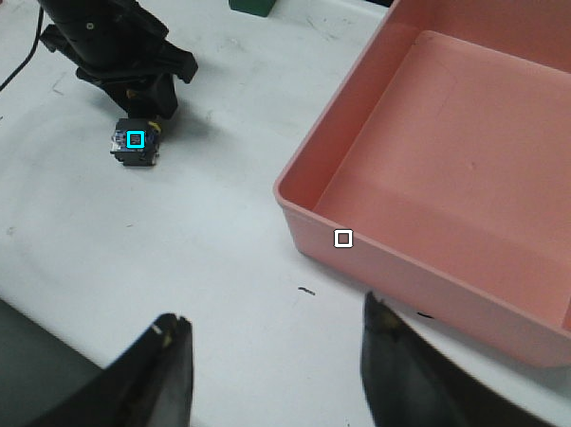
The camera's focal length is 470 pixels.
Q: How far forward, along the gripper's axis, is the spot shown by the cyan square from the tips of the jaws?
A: about 35.3 centimeters
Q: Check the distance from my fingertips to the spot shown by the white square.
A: about 21.1 centimeters
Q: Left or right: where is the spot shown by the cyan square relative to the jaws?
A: left
